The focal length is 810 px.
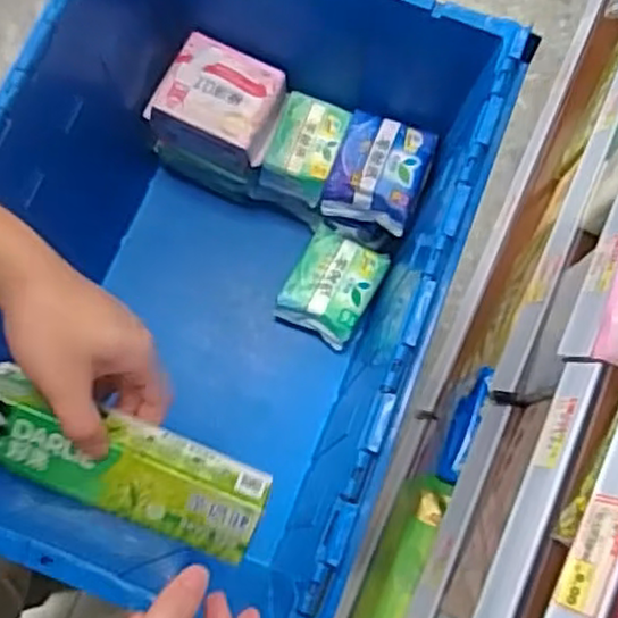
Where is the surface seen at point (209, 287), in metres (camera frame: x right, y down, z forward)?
(-0.128, -0.029, 1.054)

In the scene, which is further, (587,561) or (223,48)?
(223,48)

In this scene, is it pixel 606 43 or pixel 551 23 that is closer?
pixel 606 43

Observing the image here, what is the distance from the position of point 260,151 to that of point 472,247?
75.9 centimetres

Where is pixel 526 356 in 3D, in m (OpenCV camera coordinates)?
(0.273, 0.058, 1.007)

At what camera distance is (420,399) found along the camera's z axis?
1.394 m

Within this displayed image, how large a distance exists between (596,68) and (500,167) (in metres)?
0.275

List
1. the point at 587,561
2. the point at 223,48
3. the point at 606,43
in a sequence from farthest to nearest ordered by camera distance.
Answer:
the point at 606,43
the point at 223,48
the point at 587,561

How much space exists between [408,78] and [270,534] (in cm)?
55.1

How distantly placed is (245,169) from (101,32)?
8.72 inches

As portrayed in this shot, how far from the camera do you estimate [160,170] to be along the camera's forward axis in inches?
41.82

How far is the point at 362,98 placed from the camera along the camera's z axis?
938mm

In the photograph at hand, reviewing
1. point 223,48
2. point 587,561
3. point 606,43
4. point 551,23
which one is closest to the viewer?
point 587,561

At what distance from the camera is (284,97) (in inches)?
37.70

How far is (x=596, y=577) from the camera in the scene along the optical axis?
19.05 inches

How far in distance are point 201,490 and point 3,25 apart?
1503mm

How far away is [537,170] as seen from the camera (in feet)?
4.922

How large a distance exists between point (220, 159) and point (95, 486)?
21.18 inches

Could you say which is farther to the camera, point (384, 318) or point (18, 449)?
point (384, 318)

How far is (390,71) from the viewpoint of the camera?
880 millimetres

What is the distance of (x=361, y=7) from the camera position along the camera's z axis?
31.18 inches

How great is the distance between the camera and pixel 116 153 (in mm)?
1040

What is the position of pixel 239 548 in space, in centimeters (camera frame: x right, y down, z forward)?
(-4.5, 15.4, 53.0)
